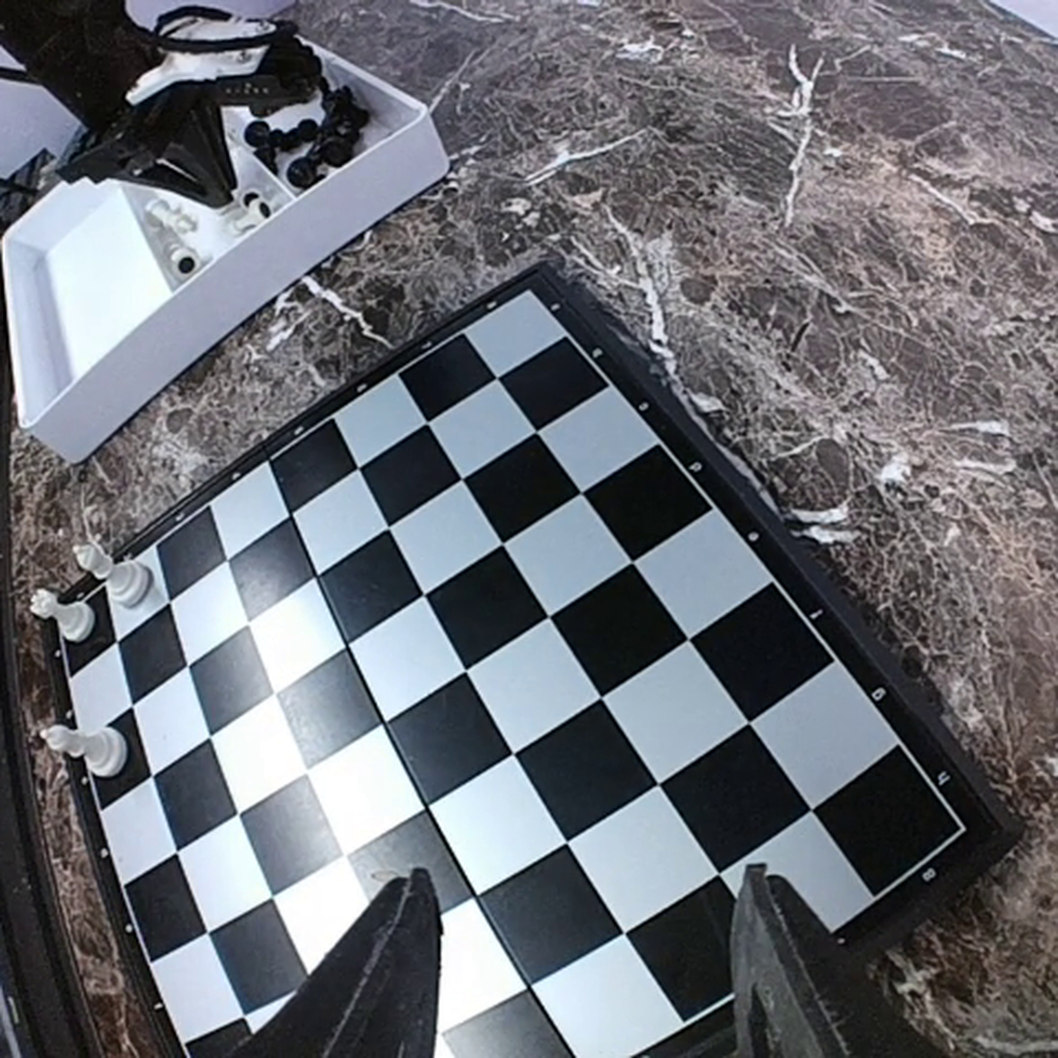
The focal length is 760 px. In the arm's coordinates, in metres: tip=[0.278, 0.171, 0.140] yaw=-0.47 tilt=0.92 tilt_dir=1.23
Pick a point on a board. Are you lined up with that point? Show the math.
Board: at (488, 633)
Where the gripper would land if lowered straight down: (658, 896)
Offset right in the image ≈ -0.052 m
Offset up in the image ≈ 0.082 m
Image right, in the arm's axes = (cos(yaw), sin(yaw)) = (cos(-0.47), sin(-0.47)) = (0.892, -0.453)
Image up, in the arm's axes = (-sin(yaw), cos(yaw)) = (0.453, 0.892)
Move = offset right · image right + offset up · image up = -0.052 · (0.892, -0.453) + 0.082 · (0.453, 0.892) = (-0.009, 0.097) m
New position = tip + move = (0.278, 0.171) + (-0.009, 0.097) = (0.269, 0.268) m
Distance to move = √((-0.009)² + 0.097²) = 0.097 m
Lined up (within 0.02 m)? 0.097 ≥ 0.02, so no
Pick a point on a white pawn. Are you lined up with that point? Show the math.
White pawn: at (126, 578)
Where the gripper would land if lowered straight down: (658, 896)
Offset right in the image ≈ -0.213 m
Offset up in the image ≈ 0.110 m
Image right, in the arm's axes = (cos(yaw), sin(yaw)) = (cos(-0.47), sin(-0.47)) = (0.892, -0.453)
Image up, in the arm's axes = (-sin(yaw), cos(yaw)) = (0.453, 0.892)
Move = offset right · image right + offset up · image up = -0.213 · (0.892, -0.453) + 0.110 · (0.453, 0.892) = (-0.140, 0.195) m
New position = tip + move = (0.278, 0.171) + (-0.140, 0.195) = (0.138, 0.366) m
Distance to move = √((-0.140)² + 0.195²) = 0.240 m
Lined up (within 0.02 m)? 0.240 ≥ 0.02, so no
